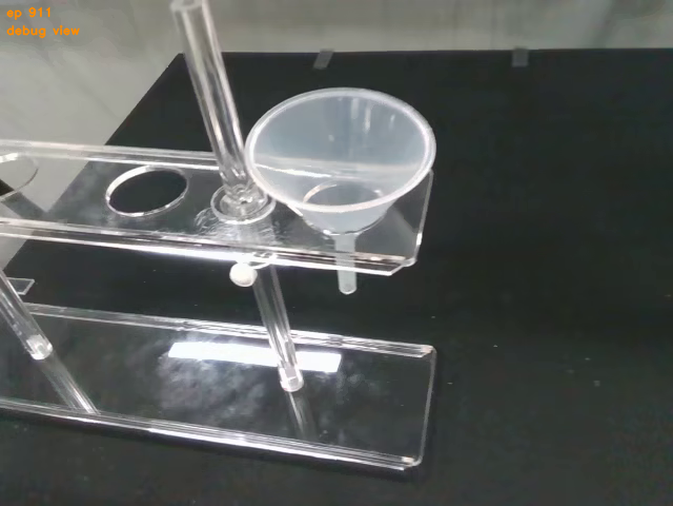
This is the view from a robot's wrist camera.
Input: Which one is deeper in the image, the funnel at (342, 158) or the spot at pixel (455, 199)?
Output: The spot at pixel (455, 199)
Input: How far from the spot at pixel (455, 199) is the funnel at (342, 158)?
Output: ~0.290 meters
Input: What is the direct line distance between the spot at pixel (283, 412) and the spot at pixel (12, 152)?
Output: ~0.243 meters
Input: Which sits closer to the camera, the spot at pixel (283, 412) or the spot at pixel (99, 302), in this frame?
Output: The spot at pixel (283, 412)
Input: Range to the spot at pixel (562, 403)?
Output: ~0.437 meters
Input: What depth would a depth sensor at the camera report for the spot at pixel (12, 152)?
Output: ~0.395 meters
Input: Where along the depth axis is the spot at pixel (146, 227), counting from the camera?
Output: ~0.333 meters
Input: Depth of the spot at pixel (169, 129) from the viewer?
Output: ~0.754 meters
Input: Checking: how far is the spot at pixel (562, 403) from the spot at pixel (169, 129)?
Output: ~0.533 meters
